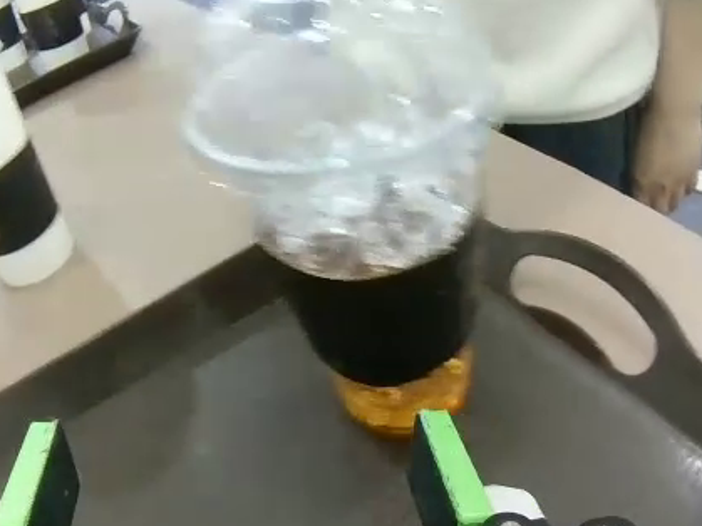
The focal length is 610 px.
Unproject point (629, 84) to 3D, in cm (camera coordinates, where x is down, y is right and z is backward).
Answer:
(-15.7, 25.2, -49.1)

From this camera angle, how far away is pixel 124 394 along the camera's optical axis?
0.29m

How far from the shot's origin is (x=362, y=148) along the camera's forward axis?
138mm

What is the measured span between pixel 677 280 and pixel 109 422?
29.9 cm

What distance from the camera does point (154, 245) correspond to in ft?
1.27

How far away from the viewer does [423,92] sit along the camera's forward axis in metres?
0.14

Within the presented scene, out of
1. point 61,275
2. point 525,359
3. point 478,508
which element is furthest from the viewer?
point 61,275

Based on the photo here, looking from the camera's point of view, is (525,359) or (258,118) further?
(525,359)

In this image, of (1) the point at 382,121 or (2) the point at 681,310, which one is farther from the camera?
(2) the point at 681,310

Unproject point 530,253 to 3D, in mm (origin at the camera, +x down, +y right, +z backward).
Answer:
(-4, 88, -288)

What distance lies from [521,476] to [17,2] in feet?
2.43

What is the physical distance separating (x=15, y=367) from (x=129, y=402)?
9.5 centimetres

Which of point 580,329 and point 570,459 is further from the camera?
point 580,329

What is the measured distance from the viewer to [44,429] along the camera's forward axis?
107 mm

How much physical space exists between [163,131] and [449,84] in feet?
1.37

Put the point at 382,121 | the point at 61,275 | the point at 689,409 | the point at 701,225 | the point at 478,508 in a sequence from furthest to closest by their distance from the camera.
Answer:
the point at 701,225, the point at 61,275, the point at 689,409, the point at 382,121, the point at 478,508

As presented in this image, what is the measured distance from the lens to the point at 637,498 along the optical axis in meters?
0.21

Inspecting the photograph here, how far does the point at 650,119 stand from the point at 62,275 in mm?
532

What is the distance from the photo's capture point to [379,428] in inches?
9.62

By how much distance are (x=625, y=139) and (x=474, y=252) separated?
45.8 cm

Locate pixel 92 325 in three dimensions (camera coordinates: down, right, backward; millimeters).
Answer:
(38, -153, -338)

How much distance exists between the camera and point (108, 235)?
405mm

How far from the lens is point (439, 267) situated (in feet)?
0.57
